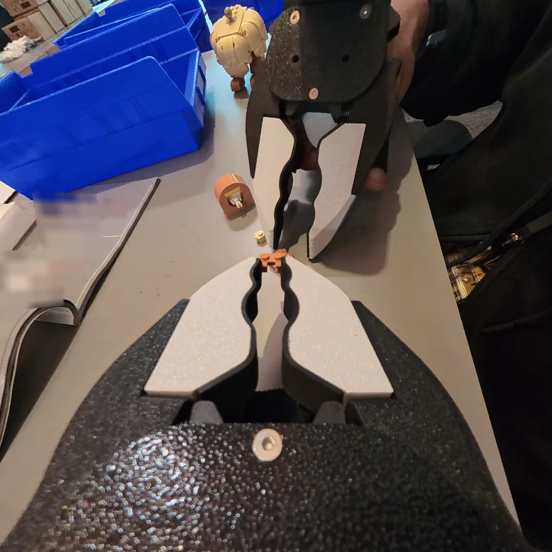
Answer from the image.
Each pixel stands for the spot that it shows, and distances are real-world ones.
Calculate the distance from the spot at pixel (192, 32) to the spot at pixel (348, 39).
Roughly 0.651 m.
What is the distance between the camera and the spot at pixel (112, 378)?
It's 0.064 m away.
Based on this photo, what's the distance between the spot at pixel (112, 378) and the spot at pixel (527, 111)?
It's about 0.301 m.
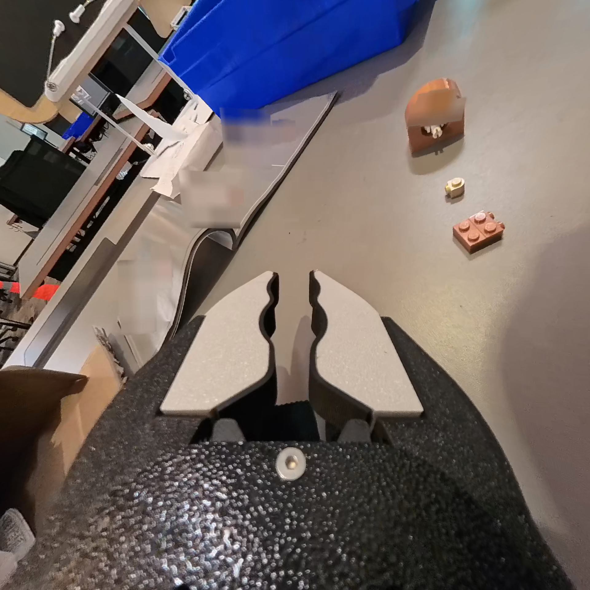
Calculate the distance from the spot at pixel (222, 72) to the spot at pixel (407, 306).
Roughly 0.362 m.
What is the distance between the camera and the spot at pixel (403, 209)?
It's 0.166 m away.
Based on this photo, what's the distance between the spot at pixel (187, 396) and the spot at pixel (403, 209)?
It's about 0.165 m.
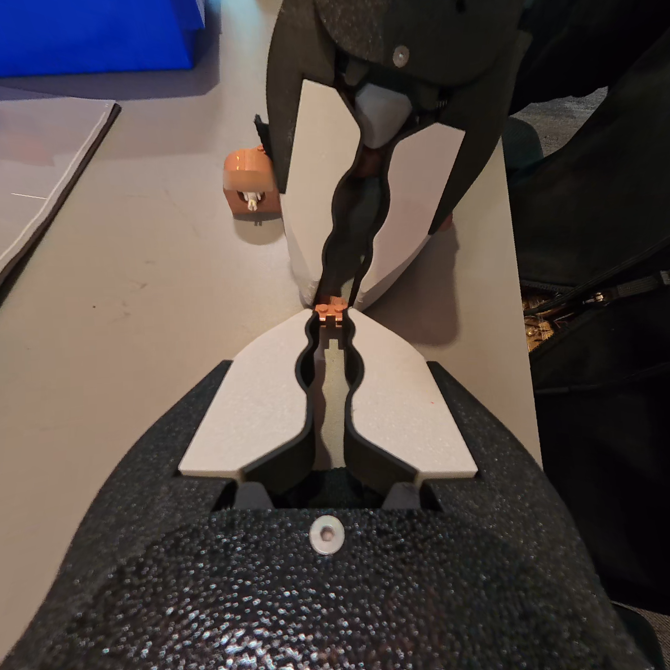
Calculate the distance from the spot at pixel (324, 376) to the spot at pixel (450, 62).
Roughly 0.139 m.
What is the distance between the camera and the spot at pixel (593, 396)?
It's 0.185 m away.
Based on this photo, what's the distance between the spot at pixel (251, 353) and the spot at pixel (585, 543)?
It's about 0.280 m.
